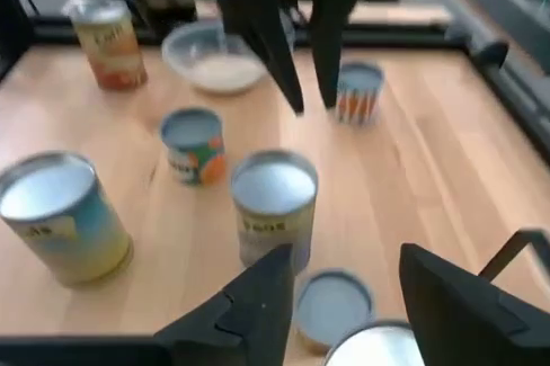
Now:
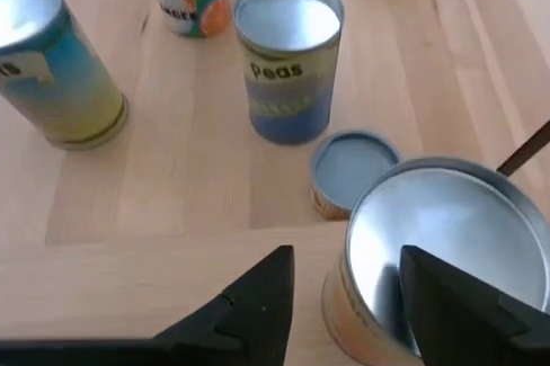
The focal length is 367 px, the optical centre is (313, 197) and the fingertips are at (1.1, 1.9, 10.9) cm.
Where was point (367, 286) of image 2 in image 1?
out of view
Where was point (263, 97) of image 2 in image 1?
[252, 244]
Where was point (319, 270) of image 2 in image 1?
out of view
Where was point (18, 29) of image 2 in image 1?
[57, 199]
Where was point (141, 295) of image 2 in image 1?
out of view
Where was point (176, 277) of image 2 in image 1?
out of view
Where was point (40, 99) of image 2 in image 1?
[62, 251]
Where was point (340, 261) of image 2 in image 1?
out of view
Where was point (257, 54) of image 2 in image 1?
[248, 214]
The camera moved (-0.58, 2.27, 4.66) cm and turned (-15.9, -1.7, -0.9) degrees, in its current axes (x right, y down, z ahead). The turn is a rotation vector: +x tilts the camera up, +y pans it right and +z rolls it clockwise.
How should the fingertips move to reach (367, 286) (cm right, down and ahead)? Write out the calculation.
In image 1: out of view, so can't triangulate
Depth by eye ≈ 10.9 cm
Right of the camera = (x - centre x) × depth / focal length = (367 - 313) × 10.9 / 367 = 1.6 cm
Down from the camera = (y - centre y) × depth / focal length = (286 - 197) × 10.9 / 367 = 2.6 cm
From the fingertips = (right, down, depth) - fingertips = (1.6, 2.6, 10.9) - (1.1, 1.9, 10.9) = (0.5, 0.7, 0.0) cm
If I closed now, would that point be between the fingertips? yes
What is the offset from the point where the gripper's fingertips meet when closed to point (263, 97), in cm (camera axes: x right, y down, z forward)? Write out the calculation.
In image 1: (252, 244)
Lens distortion: small
With the camera's turn undone = (252, 244) rotated by (15.9, 1.7, 0.9) degrees = (263, 141)
Parallax in y = 141 - 97 = 44 px
Pixels from centre = 141 - 197 = -56 px
Depth = (focal length × move down - pixels from centre × move ahead) / parallax = (367 × 2.27 - (-56) × 4.66) / 44 = (833.09 - (-260.96)) / 44 = 1094.05 / 44 = 24.9 cm
Right of the camera = (x - centre x) × depth / focal length = (263 - 313) × 24.9 / 367 = -3.4 cm
Down from the camera = (y - centre y) × depth / focal length = (97 - 197) × 24.9 / 367 = -6.8 cm
From the fingertips = (right, down, depth) - fingertips = (-3.4, -6.8, 24.9) - (1.1, 1.9, 10.9) = (-4.5, -8.7, 14.0) cm
If I closed now, would that point be between the fingertips? no
